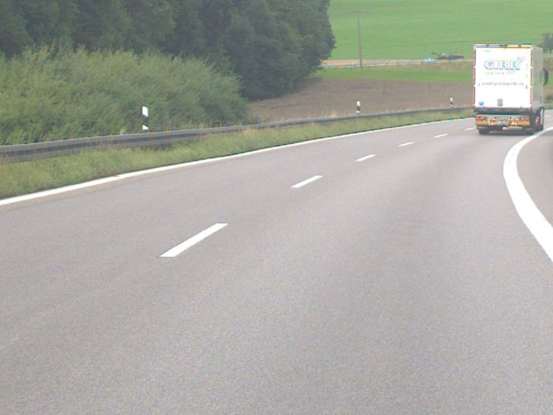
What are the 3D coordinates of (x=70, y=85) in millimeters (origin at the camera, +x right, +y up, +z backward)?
(-5128, 3025, -57201)

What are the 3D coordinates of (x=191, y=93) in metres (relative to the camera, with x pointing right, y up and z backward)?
(-2.46, 3.29, -66.38)

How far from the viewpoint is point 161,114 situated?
180ft

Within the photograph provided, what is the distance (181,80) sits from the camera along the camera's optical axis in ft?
220

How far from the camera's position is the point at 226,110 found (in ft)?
235

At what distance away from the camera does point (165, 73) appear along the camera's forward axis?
6459 cm

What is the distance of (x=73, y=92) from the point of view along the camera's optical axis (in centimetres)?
5703

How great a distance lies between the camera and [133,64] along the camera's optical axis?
63.0 m

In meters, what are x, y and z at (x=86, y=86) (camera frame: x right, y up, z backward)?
(-4.78, 3.04, -57.53)

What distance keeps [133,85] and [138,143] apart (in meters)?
12.0

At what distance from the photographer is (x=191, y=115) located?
62.6 metres

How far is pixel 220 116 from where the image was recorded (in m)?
68.8

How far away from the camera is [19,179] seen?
35.6 metres
